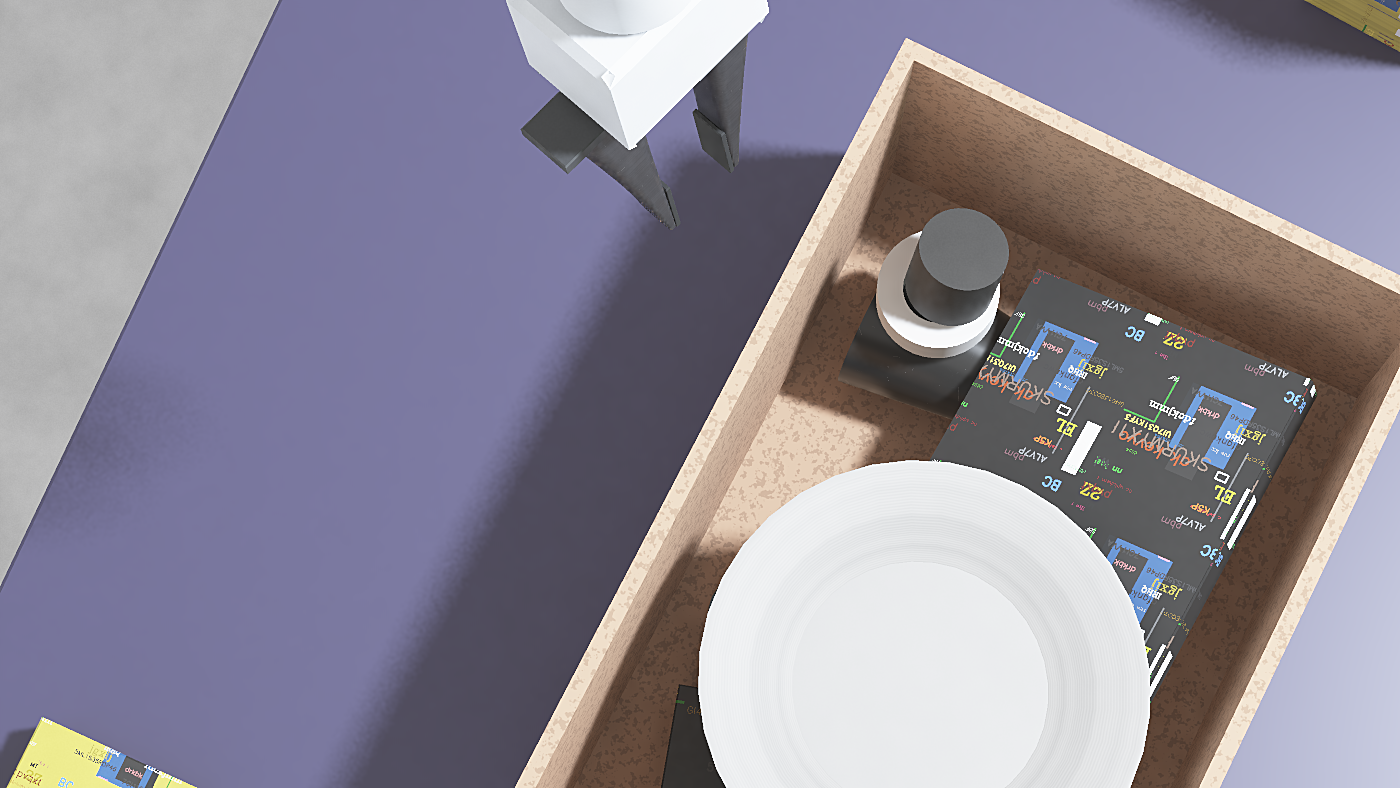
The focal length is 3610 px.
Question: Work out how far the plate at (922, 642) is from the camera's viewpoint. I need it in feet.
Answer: 5.1 ft

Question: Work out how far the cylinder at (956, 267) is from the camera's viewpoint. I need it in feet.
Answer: 5.2 ft

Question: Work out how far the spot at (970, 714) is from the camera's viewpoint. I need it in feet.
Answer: 5.1 ft

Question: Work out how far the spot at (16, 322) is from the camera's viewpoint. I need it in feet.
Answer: 8.1 ft

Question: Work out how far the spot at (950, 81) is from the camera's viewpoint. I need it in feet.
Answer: 5.1 ft

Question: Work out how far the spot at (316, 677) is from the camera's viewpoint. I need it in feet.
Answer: 5.5 ft

